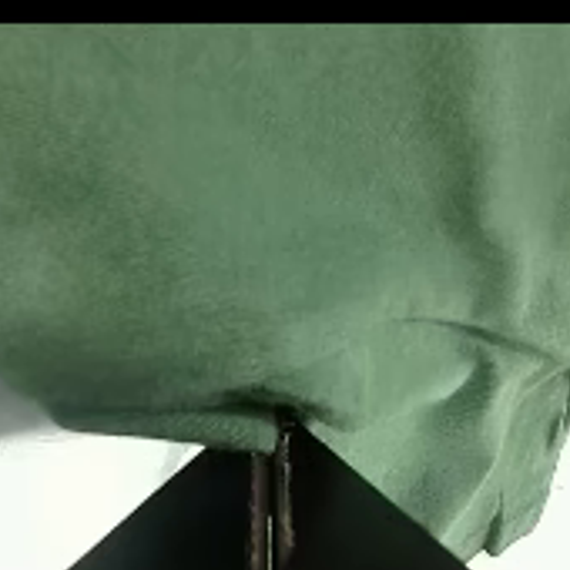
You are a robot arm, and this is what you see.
the point at (112, 514) depth (meters) = 0.170
lens-to-point at (58, 561) distance (meters) = 0.168
distance camera to the point at (11, 491) (meters) = 0.150
measured distance the point at (11, 491) to the point at (38, 558) (meters) = 0.023
true distance the point at (112, 514) to the point at (541, 544) (meters) = 0.254
Euclidean the point at (58, 561)–the point at (1, 427) (meters) = 0.043
nearer the camera, the point at (1, 427) or the point at (541, 544) = point at (1, 427)
